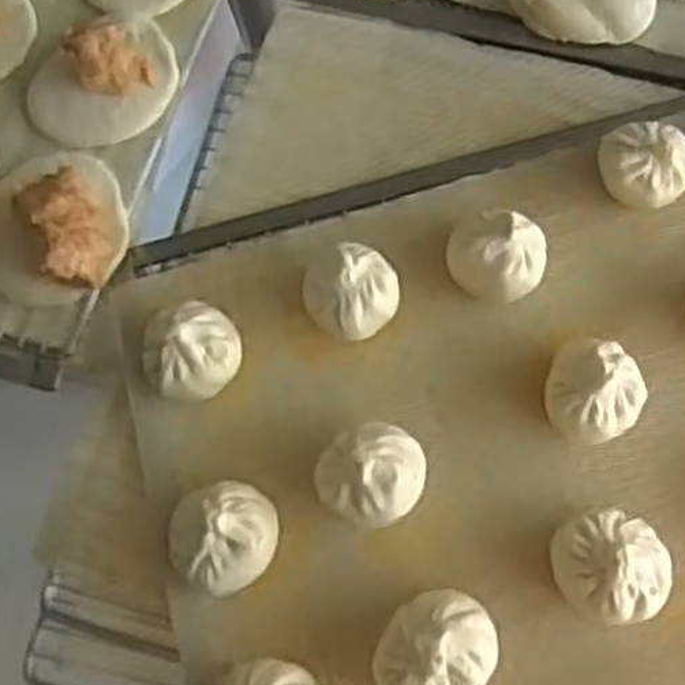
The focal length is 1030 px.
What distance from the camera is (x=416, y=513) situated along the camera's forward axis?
0.580 metres

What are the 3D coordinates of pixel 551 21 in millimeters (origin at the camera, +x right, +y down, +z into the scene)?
(137, -211, 653)

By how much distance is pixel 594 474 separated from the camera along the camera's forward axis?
0.574 meters

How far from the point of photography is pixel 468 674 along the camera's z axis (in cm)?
53.0

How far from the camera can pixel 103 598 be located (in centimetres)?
60.2

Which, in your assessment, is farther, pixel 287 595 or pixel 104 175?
pixel 104 175

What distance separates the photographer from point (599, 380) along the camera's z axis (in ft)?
1.776

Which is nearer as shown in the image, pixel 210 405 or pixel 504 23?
pixel 210 405

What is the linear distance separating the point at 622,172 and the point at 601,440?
0.158m

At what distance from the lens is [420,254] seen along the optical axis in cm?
61.1

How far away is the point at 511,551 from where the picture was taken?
0.570 meters

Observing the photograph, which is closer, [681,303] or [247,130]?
[681,303]

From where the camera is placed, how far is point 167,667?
59.9 cm

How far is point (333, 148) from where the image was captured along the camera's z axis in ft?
2.120

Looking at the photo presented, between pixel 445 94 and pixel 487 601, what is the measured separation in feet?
1.004

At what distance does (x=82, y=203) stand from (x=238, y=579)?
23.1cm

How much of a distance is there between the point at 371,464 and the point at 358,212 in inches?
6.58

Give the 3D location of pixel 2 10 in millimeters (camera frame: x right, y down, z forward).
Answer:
(-220, -215, 670)

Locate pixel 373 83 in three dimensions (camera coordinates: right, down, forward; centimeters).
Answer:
(1.9, -16.7, 65.5)

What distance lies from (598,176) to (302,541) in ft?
0.902

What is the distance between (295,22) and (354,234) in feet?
0.537
